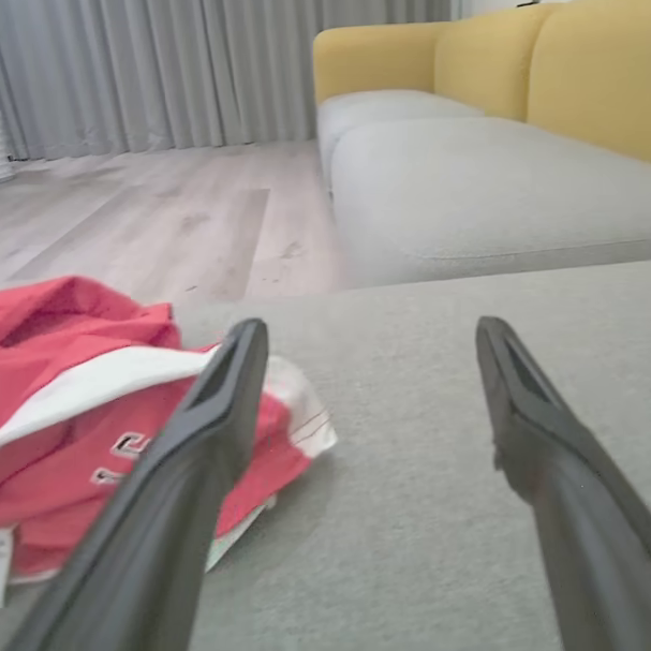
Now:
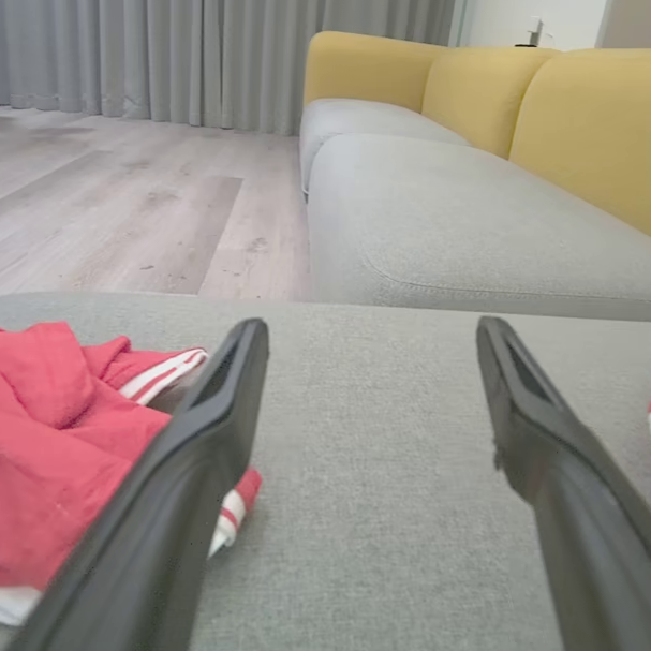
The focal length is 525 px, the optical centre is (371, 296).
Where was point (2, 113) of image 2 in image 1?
[39, 166]
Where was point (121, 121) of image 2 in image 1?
[148, 154]
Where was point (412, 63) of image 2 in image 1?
[416, 45]
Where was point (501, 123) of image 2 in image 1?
[513, 87]
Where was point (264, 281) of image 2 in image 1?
[302, 283]
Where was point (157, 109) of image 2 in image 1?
[179, 137]
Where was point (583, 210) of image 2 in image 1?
[606, 159]
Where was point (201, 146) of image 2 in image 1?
[226, 164]
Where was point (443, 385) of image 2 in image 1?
[465, 345]
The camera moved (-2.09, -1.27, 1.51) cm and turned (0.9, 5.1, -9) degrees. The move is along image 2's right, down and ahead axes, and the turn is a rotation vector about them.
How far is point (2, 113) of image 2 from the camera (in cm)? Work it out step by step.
In image 1: (39, 166)
Lens distortion: too large to triangulate
Depth by eye ≈ 299.3 cm
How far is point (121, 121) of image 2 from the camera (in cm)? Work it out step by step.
In image 1: (148, 154)
Lens distortion: small
Without the rotation = (148, 154) rotated by (-0.9, -5.1, 9) degrees = (118, 119)
Parallax in x = 118 - 121 = -3 px, too small to triangulate
Depth by eye ≈ 321.5 cm
